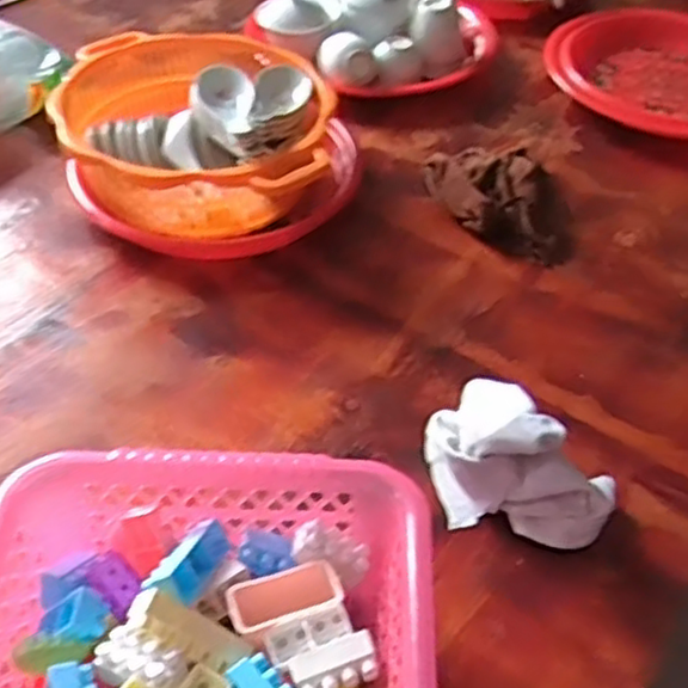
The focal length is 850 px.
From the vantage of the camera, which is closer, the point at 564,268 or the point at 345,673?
the point at 345,673

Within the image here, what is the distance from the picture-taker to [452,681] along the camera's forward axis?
1.440 feet

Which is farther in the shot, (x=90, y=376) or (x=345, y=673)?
(x=90, y=376)

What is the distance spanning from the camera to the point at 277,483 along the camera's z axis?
17.70 inches

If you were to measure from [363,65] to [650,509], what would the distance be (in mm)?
508

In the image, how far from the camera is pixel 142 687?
1.273 ft

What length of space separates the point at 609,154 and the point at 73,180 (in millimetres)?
488

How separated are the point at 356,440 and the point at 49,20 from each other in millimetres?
642

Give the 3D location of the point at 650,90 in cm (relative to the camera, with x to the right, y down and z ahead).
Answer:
(31.0, -25.7, 85.3)

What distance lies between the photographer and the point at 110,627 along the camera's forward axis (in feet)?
1.351

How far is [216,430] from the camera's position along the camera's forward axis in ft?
1.829

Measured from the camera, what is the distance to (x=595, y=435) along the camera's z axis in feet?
1.812

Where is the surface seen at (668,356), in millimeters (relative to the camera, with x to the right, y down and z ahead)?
(232, 9, 601)

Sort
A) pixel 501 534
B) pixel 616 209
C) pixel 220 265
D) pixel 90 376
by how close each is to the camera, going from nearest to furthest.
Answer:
pixel 501 534 < pixel 90 376 < pixel 220 265 < pixel 616 209

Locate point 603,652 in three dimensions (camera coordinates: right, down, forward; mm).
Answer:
(143, 170, 464)

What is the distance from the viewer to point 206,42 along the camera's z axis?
0.786m

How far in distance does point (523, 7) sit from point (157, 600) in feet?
2.693

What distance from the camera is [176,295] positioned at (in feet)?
2.126

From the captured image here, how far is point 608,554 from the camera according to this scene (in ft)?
1.630

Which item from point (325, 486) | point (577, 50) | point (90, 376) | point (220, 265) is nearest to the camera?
point (325, 486)

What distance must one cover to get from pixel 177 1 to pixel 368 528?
765 mm

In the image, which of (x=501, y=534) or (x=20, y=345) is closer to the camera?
(x=501, y=534)

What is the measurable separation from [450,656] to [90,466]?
0.705 ft
